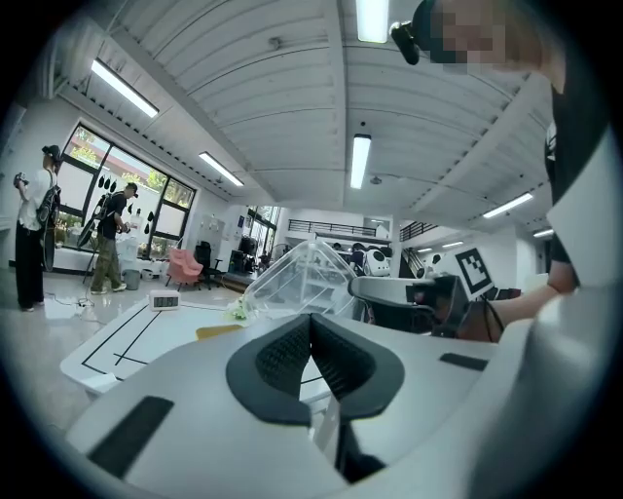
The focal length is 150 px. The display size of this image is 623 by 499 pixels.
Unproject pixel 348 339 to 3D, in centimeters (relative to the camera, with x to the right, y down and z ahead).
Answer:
(2.1, 5.0, 6.9)

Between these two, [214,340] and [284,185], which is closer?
[214,340]

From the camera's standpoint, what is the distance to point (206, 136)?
1.769 metres

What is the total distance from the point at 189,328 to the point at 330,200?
3.796 meters

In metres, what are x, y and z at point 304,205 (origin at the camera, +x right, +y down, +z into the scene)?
(-0.154, -1.128, 3.936)

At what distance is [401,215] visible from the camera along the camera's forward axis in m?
3.378

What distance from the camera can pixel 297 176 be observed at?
2974 millimetres

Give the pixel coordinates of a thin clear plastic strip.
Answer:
(328, 430)

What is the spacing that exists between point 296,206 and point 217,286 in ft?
9.912

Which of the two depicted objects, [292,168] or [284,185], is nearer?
[292,168]

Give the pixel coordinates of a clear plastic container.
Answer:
[297, 278]

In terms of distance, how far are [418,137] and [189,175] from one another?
4779 millimetres

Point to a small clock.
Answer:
(164, 301)

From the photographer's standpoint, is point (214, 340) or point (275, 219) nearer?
point (214, 340)

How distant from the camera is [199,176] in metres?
3.193

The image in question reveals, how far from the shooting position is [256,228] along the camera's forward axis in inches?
179.33

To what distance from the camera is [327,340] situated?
8.4 cm

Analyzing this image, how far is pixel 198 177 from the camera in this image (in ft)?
10.419

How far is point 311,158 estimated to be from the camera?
232.1 centimetres

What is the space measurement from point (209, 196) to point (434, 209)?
19.959ft
